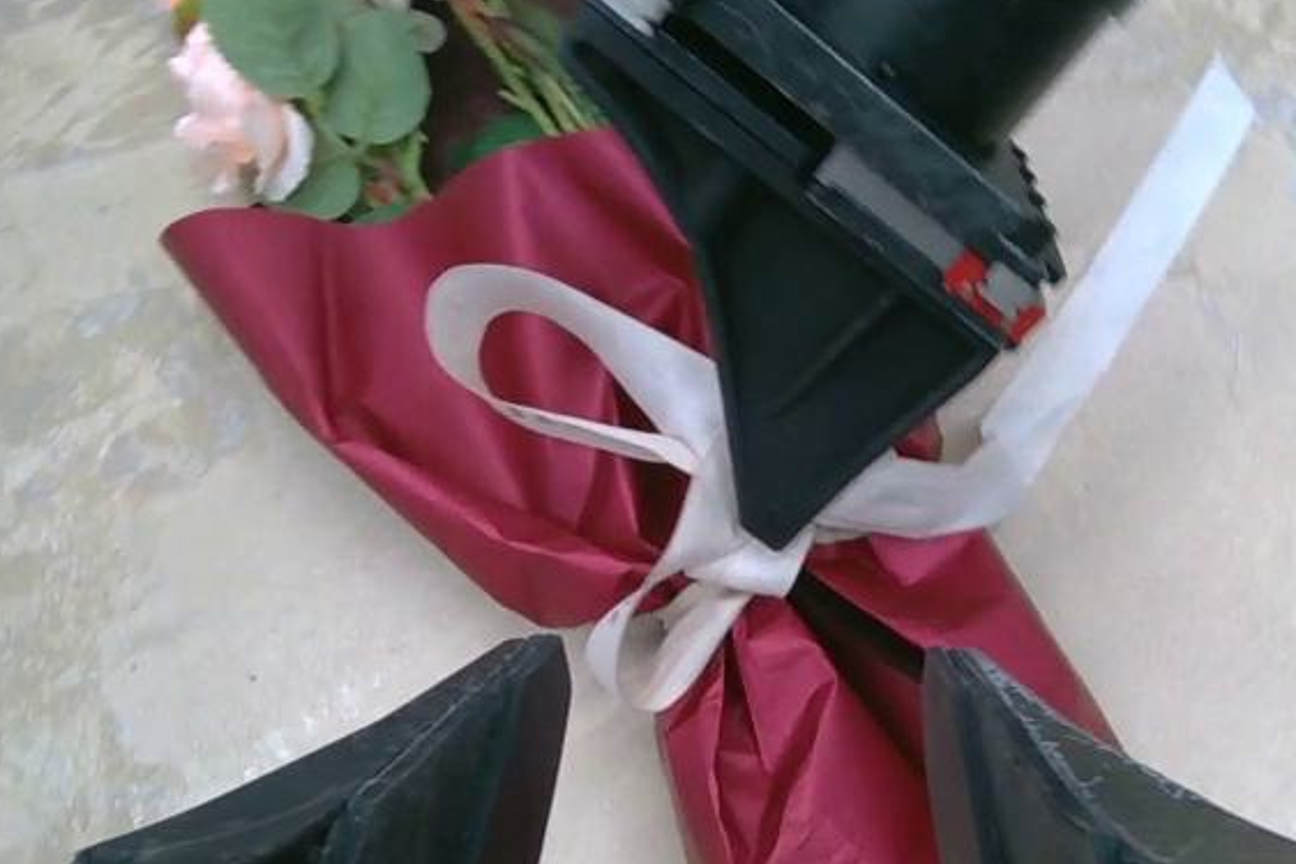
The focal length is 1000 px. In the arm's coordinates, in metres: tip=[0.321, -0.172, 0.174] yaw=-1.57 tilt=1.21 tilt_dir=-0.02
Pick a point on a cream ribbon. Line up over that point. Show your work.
Cream ribbon: at (912, 498)
Spot straight below the gripper: (744, 757)
Gap right in the picture ≈ 0.041 m
Gap up in the picture ≈ 0.061 m
Picture right, in the arm's axes = (cos(yaw), sin(yaw)) = (cos(-1.57), sin(-1.57)) = (0.001, -1.000)
Picture up, in the arm's axes = (-sin(yaw), cos(yaw)) = (1.000, 0.001)
Move = gap right × picture right + gap up × picture up = 0.041 × (0.001, -1.000) + 0.061 × (1.000, 0.001) = (0.061, -0.041) m
Goal = tip + move = (0.321, -0.172) + (0.061, -0.041) = (0.382, -0.213) m
Length of the move = √(0.061² + (-0.041)²) = 0.073 m
Lined up to begin with (within 0.02 m)? 0.073 ≥ 0.02, so no
